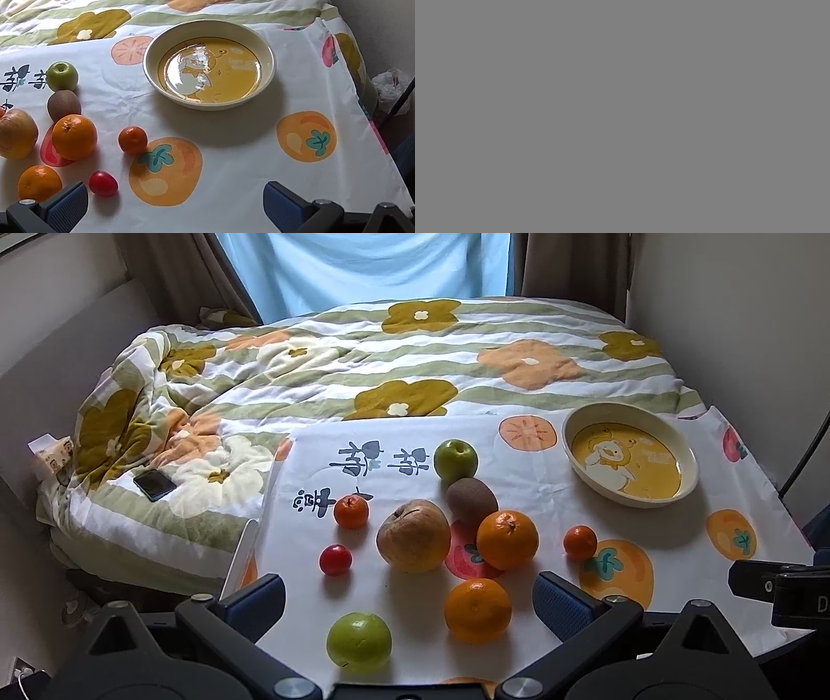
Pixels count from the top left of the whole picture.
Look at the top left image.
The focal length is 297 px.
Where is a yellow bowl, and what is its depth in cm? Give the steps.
Position in the image: (265, 58)
Edge pixels: (143, 64), (276, 64)
Apparent size = 276 - 143 = 133 px
Real size ≈ 20.0 cm
Distance from the camera = focal length · real size / apparent size = 297 · 20.0 / 133 = 44.7 cm
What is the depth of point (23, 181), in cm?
32.2
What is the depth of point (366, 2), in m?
0.873
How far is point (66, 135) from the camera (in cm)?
35.6
